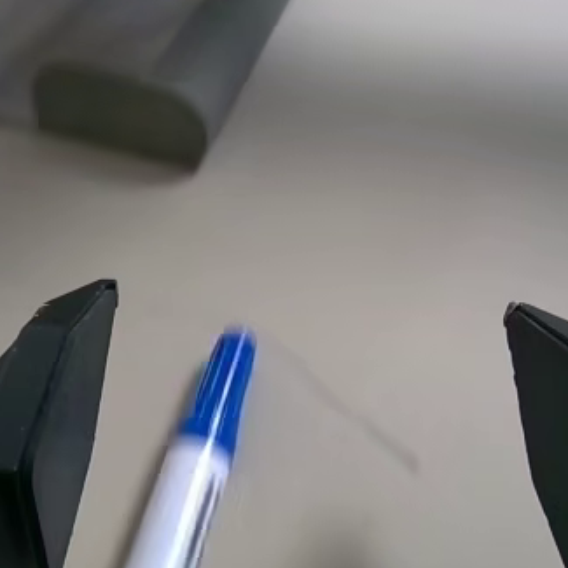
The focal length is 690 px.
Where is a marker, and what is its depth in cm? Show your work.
Location: (168, 547)
Edges: (148, 507), (206, 529)
Size in pixels = √((206 − 148)² + (529 − 507)²) = 62 px
Physical size ≈ 1.3 cm
Distance = focal length × physical size ÷ size in pixels = 690 × 1.3 ÷ 62 = 14.5 cm
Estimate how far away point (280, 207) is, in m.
0.209
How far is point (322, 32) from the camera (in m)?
0.281
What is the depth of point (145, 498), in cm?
14.5
